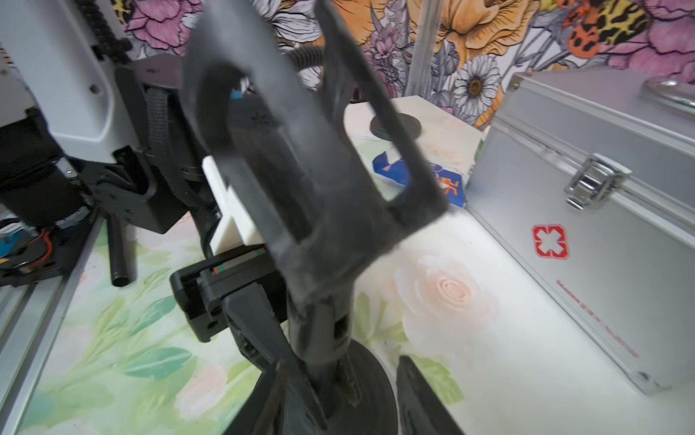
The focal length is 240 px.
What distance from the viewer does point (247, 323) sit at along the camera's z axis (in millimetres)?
123

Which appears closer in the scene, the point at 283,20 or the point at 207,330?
the point at 207,330

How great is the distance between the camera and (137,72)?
147 mm

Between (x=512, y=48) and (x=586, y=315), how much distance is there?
486 mm

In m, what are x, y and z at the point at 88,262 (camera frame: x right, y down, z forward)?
(-0.295, 0.038, 0.283)

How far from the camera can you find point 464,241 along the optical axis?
1.032 feet

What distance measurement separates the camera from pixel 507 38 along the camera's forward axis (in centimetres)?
48.2

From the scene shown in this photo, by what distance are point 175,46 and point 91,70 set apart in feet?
1.478

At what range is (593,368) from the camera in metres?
0.215

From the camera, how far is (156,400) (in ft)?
0.633

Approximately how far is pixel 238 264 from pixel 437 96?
73.0 centimetres

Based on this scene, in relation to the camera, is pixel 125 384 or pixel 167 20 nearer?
pixel 125 384

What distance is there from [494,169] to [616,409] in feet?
0.750

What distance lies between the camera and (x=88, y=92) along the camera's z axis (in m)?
0.153

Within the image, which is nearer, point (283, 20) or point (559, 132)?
point (559, 132)

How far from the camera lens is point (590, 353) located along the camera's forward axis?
0.223m

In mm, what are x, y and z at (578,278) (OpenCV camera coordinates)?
(227, 45, 232)

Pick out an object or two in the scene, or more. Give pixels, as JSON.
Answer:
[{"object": "stand post", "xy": [324, 331]}]
